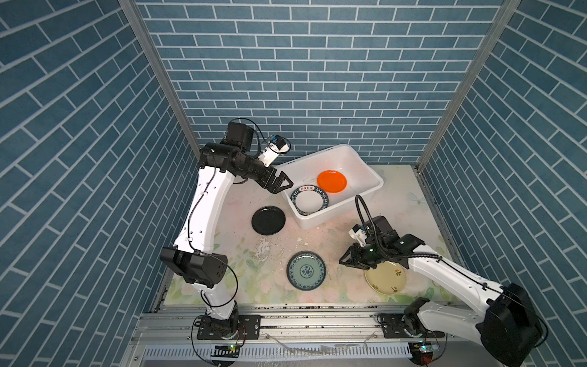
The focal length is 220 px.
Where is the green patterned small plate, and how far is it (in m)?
(306, 270), 0.870 m
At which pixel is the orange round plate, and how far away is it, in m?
(330, 181), 1.153 m
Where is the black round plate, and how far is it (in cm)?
(266, 220), 99.4 cm
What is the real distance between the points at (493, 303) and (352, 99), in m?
0.827
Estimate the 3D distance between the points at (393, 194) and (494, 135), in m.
0.462
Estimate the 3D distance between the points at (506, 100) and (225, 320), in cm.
111.9
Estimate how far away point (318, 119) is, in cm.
104.8
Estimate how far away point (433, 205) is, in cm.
113.2
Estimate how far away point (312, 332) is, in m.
0.742
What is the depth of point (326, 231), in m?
0.988
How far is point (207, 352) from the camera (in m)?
0.707
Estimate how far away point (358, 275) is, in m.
0.866
